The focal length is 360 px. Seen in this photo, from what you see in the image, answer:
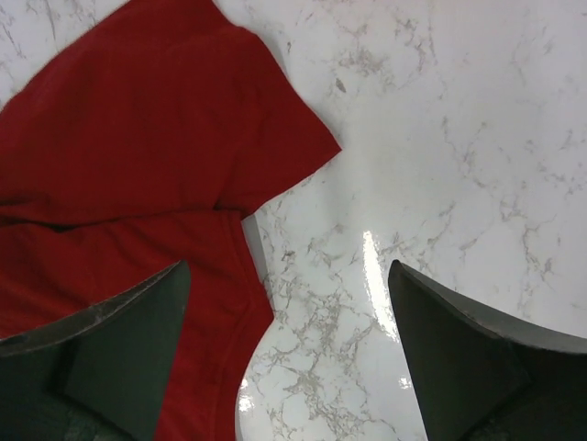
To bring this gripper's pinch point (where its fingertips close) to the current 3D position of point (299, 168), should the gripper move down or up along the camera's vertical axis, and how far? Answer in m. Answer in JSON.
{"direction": "up", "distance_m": 0.065}

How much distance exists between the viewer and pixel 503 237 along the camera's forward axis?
294 mm

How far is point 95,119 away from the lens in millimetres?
288

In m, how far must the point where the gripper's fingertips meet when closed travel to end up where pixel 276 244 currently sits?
0.163

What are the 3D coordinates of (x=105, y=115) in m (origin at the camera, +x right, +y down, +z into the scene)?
(-0.150, -0.086, 0.288)

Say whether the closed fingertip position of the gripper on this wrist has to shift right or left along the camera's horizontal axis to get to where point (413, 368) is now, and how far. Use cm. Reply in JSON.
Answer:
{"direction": "right", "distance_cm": 4.4}

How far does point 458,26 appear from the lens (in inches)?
11.45

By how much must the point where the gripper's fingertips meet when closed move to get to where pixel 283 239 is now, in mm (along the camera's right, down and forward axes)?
(-5, -5, 161)

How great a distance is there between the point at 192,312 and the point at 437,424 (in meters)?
0.248

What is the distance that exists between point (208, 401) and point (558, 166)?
35.4 centimetres

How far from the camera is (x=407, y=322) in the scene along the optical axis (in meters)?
0.127

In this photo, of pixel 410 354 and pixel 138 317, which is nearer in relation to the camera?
pixel 138 317

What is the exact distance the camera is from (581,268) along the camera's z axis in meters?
0.290

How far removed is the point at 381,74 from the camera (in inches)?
11.72

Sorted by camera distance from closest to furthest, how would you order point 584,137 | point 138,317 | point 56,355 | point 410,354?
point 56,355 → point 138,317 → point 410,354 → point 584,137

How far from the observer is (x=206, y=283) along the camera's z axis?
12.21 inches

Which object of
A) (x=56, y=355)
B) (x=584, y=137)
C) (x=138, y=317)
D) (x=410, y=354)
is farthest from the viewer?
(x=584, y=137)

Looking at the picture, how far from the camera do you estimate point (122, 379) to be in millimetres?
92

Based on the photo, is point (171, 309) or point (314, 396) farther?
point (314, 396)

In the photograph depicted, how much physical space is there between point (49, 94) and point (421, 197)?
12.57 inches

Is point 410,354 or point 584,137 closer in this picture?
point 410,354

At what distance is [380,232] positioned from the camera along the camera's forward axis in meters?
0.303

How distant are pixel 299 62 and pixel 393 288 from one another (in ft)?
0.750

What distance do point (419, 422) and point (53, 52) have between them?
0.462 meters

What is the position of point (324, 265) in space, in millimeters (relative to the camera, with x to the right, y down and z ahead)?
(28, 38, 308)

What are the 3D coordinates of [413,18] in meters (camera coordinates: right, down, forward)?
(0.100, -0.167, 0.294)

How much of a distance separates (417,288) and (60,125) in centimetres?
30.5
